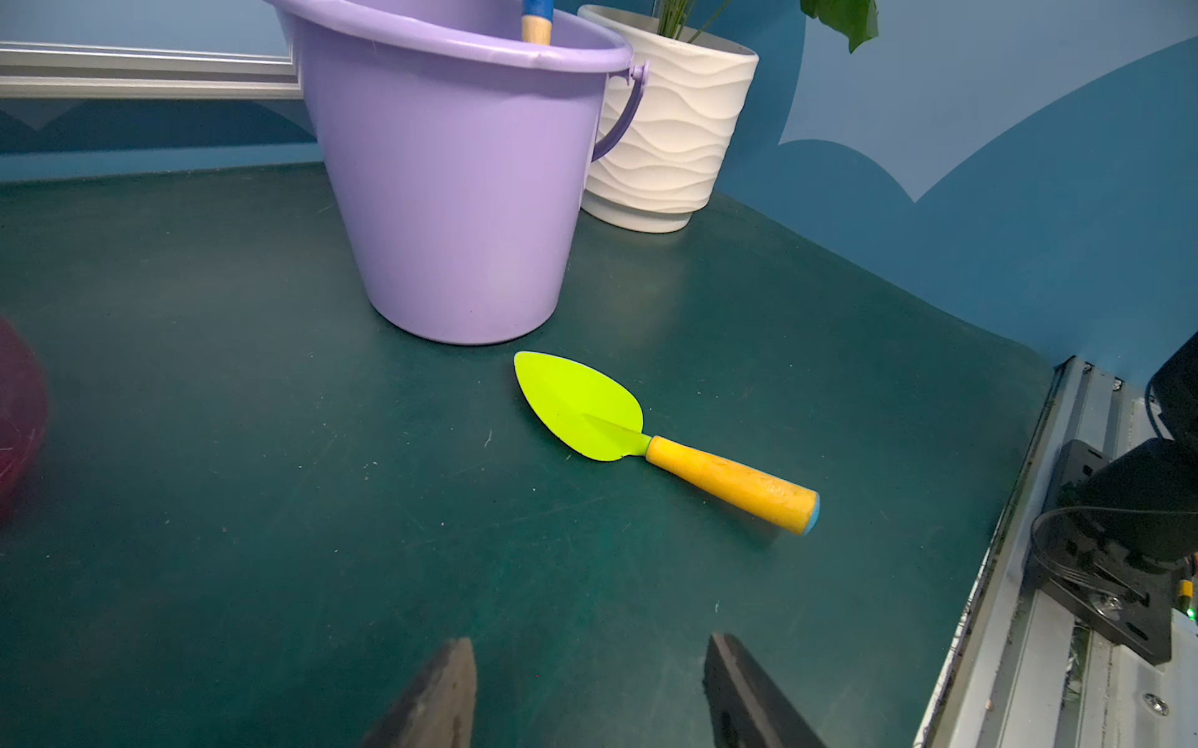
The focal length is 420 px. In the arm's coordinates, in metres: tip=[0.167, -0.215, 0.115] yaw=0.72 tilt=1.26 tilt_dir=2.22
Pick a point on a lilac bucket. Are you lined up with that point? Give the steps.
Lilac bucket: pixel (455, 115)
Spot straight below the gripper: (543, 725)
Gap right in the image ≈ -0.073 m
Gap up in the image ≈ 0.201 m
Image right, in the arm's axes = (cos(yaw), sin(yaw)) = (cos(0.72), sin(0.72)) = (0.752, 0.659)
Image up, in the arm's axes = (-sin(yaw), cos(yaw)) = (-0.659, 0.752)
Move = gap right × image right + gap up × image up = -0.073 × (0.752, 0.659) + 0.201 × (-0.659, 0.752) = (-0.187, 0.103) m
New position = tip + move = (0.167, -0.215) + (-0.187, 0.103) = (-0.020, -0.112) m
Length of the move = √((-0.187)² + 0.103²) = 0.213 m
Lined up (within 0.02 m)? 0.213 ≥ 0.02, so no
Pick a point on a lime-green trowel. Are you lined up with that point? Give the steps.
Lime-green trowel: pixel (580, 401)
Spot straight below the gripper: (543, 725)
Gap right in the image ≈ 0.010 m
Gap up in the image ≈ 0.162 m
Image right, in the arm's axes = (cos(yaw), sin(yaw)) = (cos(0.72), sin(0.72)) = (0.752, 0.659)
Image up, in the arm's axes = (-sin(yaw), cos(yaw)) = (-0.659, 0.752)
Move = gap right × image right + gap up × image up = 0.010 × (0.752, 0.659) + 0.162 × (-0.659, 0.752) = (-0.099, 0.128) m
New position = tip + move = (0.167, -0.215) + (-0.099, 0.128) = (0.068, -0.087) m
Length of the move = √((-0.099)² + 0.128²) = 0.162 m
Lined up (within 0.02 m)? 0.162 ≥ 0.02, so no
